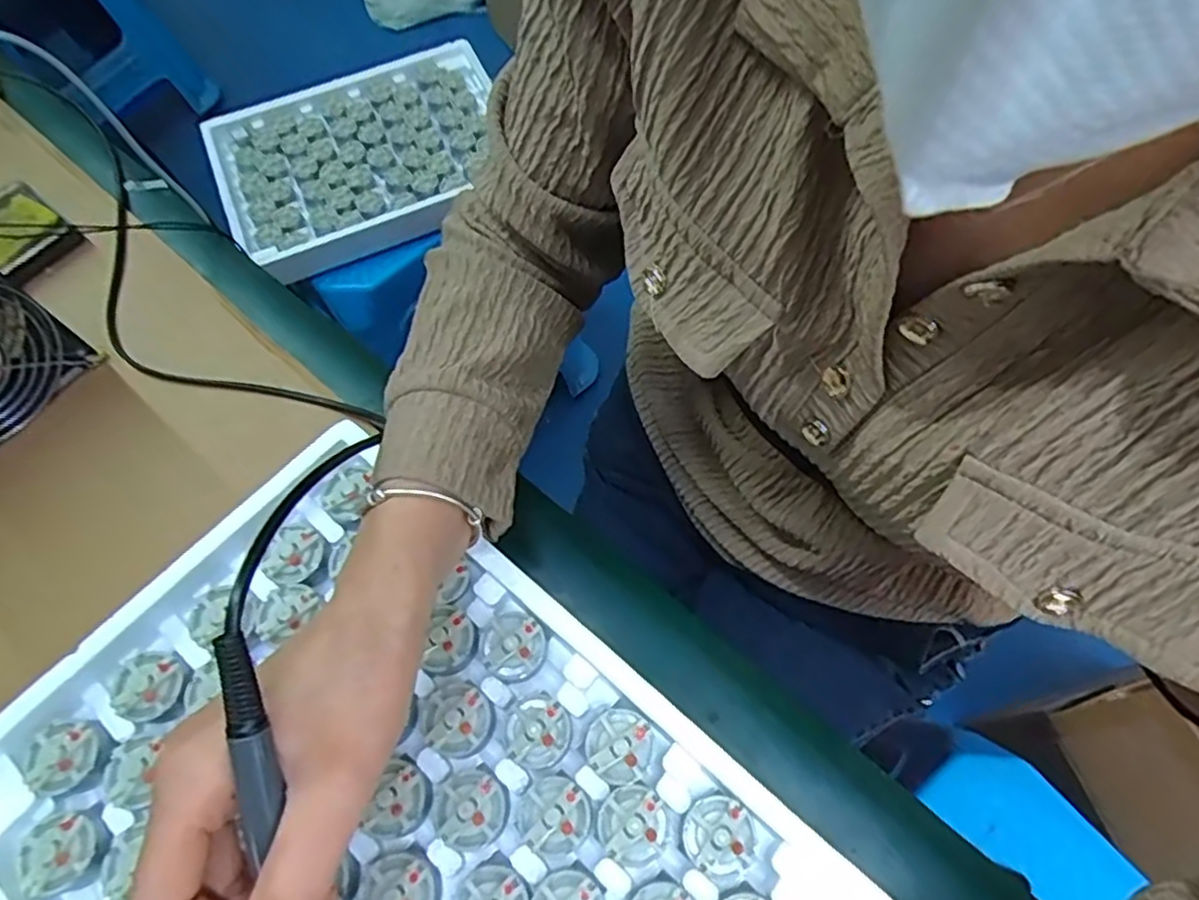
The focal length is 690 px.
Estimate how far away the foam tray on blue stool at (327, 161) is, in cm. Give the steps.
Edges: (213, 173), (490, 84)
True span parallel to the image plane ≈ 34.8 cm
Span in the image = √((490 − 213)² + (173 − 84)²) = 291 px
Distance = focal length × true span / span in the image = 690 × 34.8 / 291 = 82.5 cm
